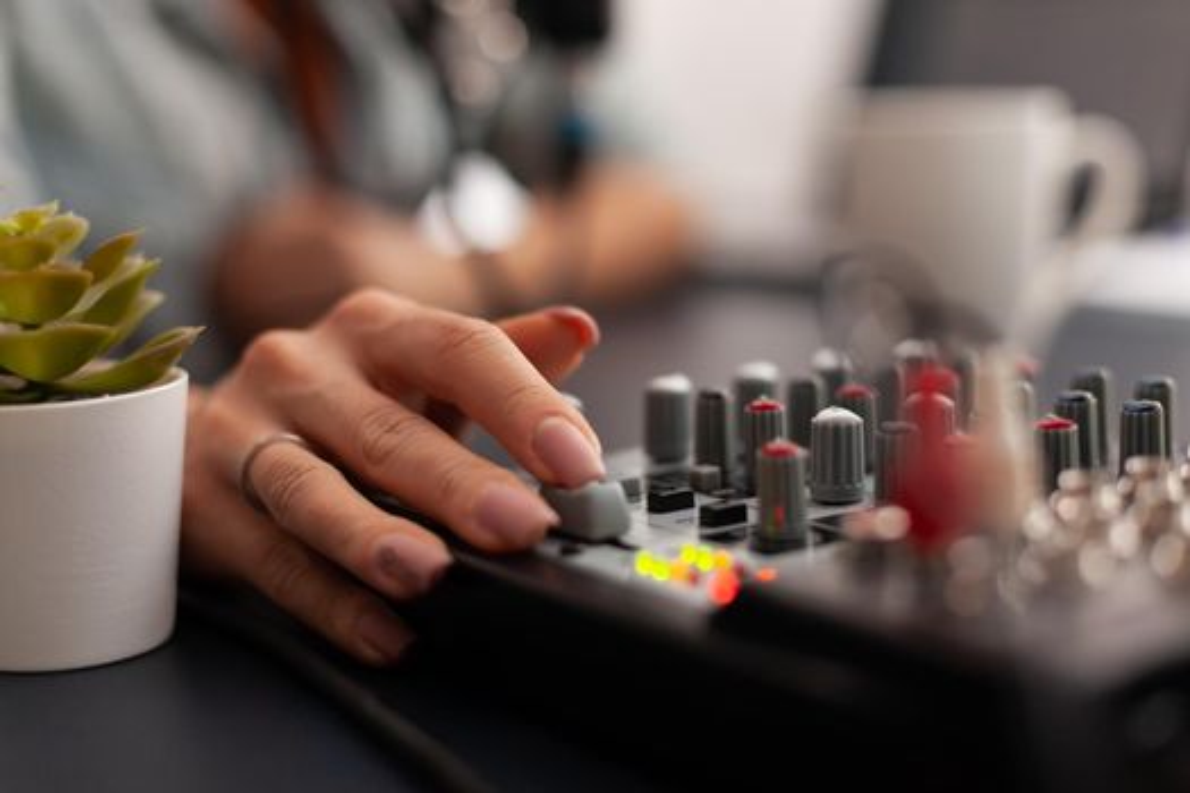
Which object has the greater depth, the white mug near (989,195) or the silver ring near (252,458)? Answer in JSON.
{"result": "white mug"}
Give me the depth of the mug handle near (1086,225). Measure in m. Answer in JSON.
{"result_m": 0.826}
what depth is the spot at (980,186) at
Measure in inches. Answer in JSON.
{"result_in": 32.2}
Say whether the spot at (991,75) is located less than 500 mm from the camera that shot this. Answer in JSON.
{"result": false}
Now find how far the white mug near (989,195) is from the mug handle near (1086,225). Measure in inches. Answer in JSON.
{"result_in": 1.6}
